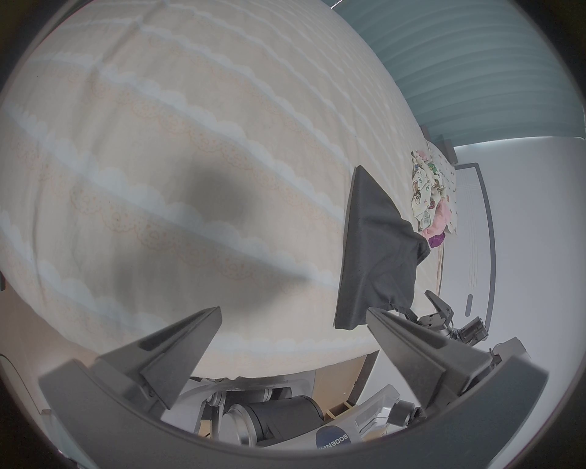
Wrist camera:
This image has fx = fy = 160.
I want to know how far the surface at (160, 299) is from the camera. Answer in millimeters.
79 millimeters
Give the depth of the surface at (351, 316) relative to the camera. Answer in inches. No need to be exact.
7 inches
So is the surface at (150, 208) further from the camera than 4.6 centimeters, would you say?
yes
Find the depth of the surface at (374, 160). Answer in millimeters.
254 millimeters
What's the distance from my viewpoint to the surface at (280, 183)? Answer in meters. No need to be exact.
0.14 meters
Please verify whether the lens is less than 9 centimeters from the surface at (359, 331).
no
